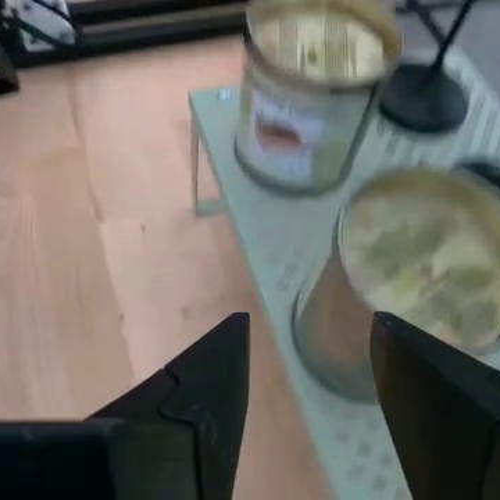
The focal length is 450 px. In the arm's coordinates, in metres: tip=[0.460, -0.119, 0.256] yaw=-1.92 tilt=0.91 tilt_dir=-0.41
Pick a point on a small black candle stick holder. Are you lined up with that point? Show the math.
Small black candle stick holder: pixel (424, 104)
Spot straight below the gripper: (252, 461)
Offset right in the image ≈ 0.104 m
Offset up in the image ≈ 0.200 m
Image right, in the arm's axes = (cos(yaw), sin(yaw)) = (cos(-1.92), sin(-1.92)) = (-0.342, -0.940)
Image up, in the arm's axes = (-sin(yaw), cos(yaw)) = (0.940, -0.342)
Move = offset right × image right + offset up × image up = 0.104 × (-0.342, -0.940) + 0.200 × (0.940, -0.342) = (0.152, -0.166) m
New position = tip + move = (0.460, -0.119) + (0.152, -0.166) = (0.612, -0.285) m
Distance to move = √(0.152² + (-0.166)²) = 0.225 m
Lined up (within 0.02 m)? 0.225 ≥ 0.02, so no
